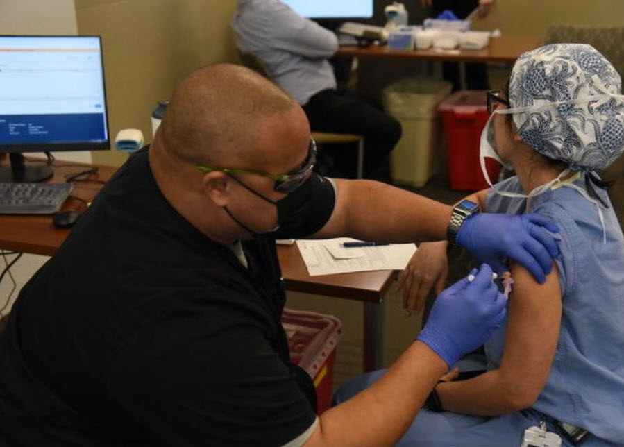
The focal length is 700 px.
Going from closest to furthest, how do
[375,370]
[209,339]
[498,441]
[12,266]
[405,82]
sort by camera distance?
[209,339] < [498,441] < [375,370] < [12,266] < [405,82]

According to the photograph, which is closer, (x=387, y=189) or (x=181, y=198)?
(x=181, y=198)

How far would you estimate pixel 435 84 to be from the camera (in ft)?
13.8

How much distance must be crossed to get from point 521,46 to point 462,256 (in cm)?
187

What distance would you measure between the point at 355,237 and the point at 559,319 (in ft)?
1.63

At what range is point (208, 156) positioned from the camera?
3.41ft

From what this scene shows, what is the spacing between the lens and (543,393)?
1332mm

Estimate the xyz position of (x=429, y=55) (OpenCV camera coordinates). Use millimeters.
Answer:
(606, -869, 3641)

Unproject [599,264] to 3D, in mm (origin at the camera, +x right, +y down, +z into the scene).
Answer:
(518, 74, 1271)

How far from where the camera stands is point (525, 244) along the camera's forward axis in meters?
1.23

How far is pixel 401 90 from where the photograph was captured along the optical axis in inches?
162

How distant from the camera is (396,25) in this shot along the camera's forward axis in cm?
412

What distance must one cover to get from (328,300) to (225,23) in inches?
78.1

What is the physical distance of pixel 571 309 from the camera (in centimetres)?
127

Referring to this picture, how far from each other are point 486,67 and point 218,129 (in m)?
4.05

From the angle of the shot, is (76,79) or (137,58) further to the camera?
(137,58)

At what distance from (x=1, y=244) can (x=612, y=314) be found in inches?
56.2

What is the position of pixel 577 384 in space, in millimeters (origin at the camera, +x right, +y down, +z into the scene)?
(491, 298, 1306)

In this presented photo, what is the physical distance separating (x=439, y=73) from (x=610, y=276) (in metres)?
4.32

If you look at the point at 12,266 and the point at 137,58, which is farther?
the point at 137,58

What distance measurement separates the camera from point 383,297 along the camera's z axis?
5.25 ft

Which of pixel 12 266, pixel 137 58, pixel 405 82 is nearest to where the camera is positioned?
pixel 12 266

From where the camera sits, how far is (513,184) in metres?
1.53
